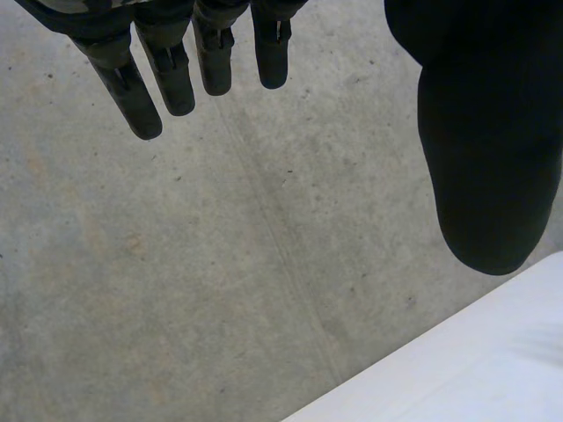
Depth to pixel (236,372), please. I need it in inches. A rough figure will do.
25
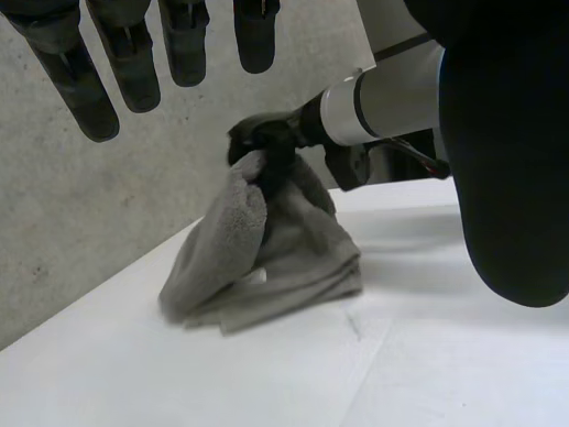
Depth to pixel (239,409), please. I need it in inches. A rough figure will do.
14
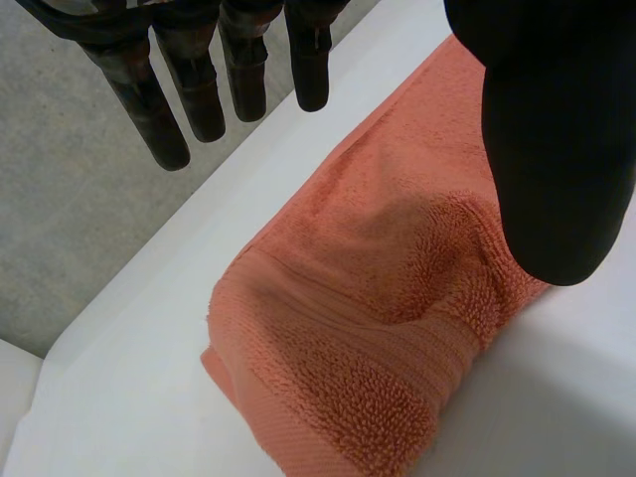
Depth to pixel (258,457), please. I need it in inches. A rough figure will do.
8
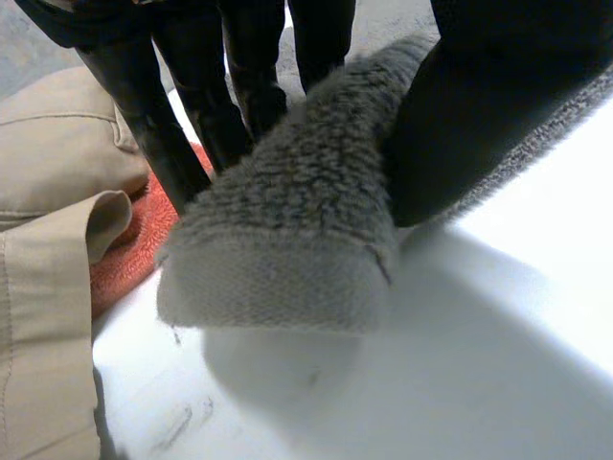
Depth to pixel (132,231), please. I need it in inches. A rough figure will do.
9
